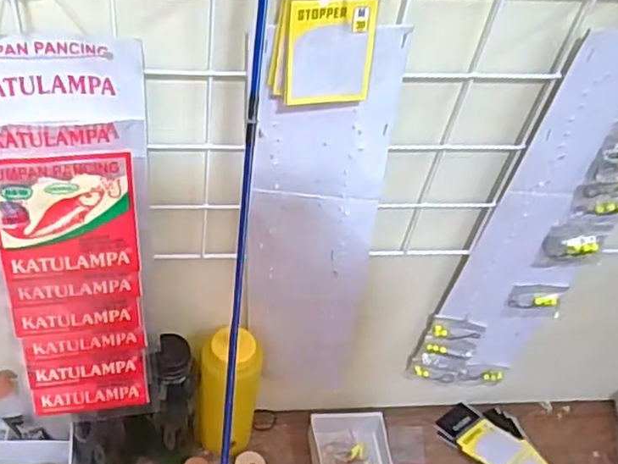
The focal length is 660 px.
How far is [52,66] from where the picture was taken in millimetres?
403

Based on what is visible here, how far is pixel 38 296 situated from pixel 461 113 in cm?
34.1

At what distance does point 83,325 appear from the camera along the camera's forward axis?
51.9 centimetres

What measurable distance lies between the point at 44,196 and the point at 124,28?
125 millimetres

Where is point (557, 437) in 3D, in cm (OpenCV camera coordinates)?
(29.2, 24.5, 80.8)

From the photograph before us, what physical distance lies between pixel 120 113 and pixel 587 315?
1.674 ft

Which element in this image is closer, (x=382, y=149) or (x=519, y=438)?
(x=382, y=149)

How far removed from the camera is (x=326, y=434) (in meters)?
0.737

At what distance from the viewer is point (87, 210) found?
457 mm

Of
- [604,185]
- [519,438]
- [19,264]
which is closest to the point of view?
[19,264]

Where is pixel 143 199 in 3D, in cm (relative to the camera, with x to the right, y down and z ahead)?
(-11.9, -2.4, 47.3)

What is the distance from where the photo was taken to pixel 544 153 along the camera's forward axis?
0.517 m

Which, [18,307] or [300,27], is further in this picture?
[18,307]

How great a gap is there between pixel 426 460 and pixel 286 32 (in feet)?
1.780

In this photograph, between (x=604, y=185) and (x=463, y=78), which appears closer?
(x=463, y=78)

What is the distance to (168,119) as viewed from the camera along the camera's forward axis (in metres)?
0.473

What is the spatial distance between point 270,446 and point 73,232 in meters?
0.395

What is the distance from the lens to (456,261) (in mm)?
636

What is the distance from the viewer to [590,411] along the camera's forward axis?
0.834 m

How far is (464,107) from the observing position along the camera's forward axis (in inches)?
19.47

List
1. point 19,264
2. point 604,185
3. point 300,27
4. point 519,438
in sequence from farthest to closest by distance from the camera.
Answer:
point 519,438 > point 604,185 > point 19,264 > point 300,27

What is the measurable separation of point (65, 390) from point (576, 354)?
0.549m

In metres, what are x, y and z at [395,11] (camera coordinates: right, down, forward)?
(0.052, -0.137, 0.439)
